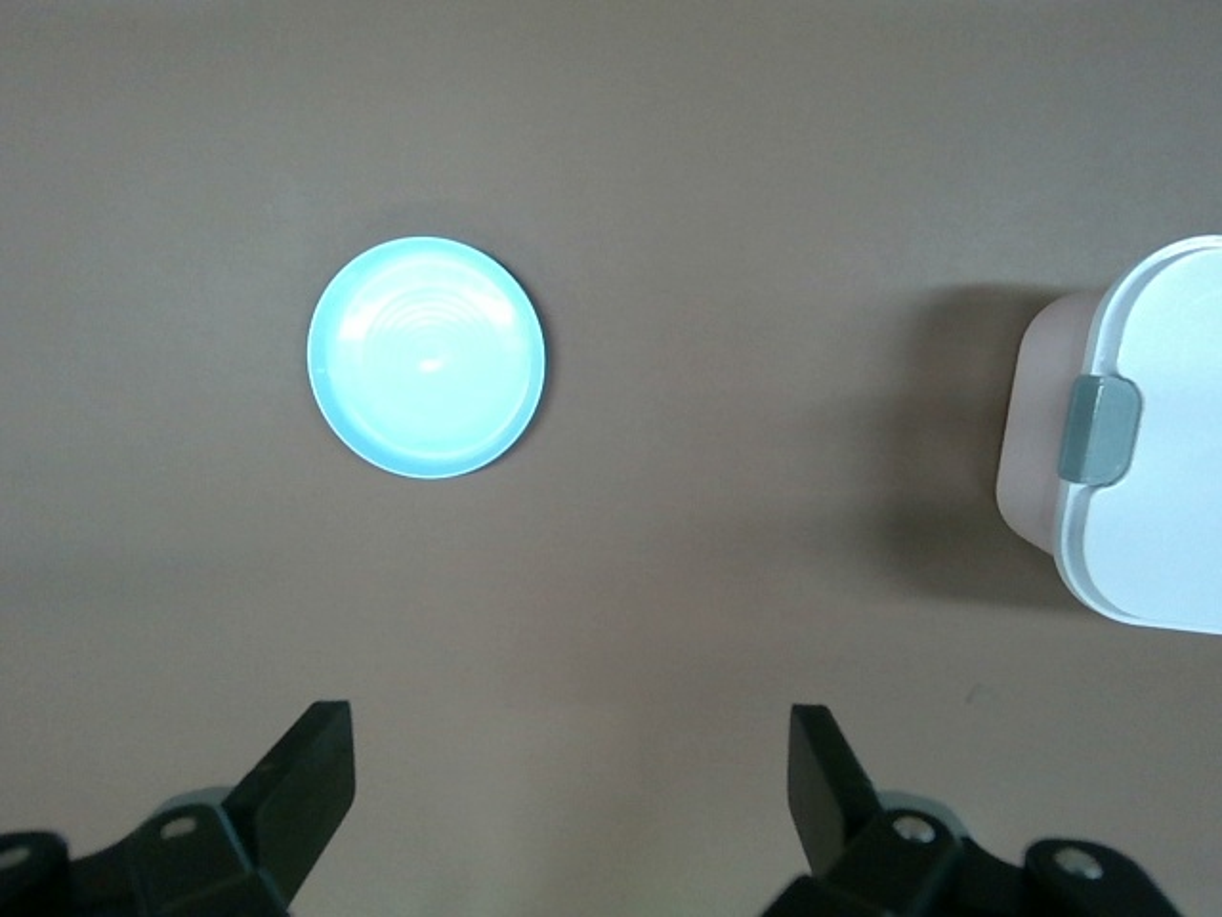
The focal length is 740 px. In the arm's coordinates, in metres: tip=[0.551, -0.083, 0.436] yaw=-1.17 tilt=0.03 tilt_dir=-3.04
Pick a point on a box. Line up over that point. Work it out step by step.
Box: at (1148, 478)
Spot straight below the gripper: (610, 478)
Gap right in the picture ~ 0.326 m
Gap up in the picture ~ 0.016 m
Picture right, in the arm's axes = (cos(yaw), sin(yaw)) = (cos(-1.17), sin(-1.17)) = (0.390, -0.921)
Picture up, in the arm's axes = (-sin(yaw), cos(yaw)) = (0.921, 0.390)
Move = gap right * picture right + gap up * picture up = 0.326 * (0.390, -0.921) + 0.016 * (0.921, 0.390) = (0.142, -0.294) m
Target = tip + move = (0.551, -0.083) + (0.142, -0.294) = (0.693, -0.377) m
Length of the move = sqrt(0.142**2 + (-0.294)**2) = 0.326 m
Lined up before moving (within 0.02 m)? 0.326 >= 0.02, so no
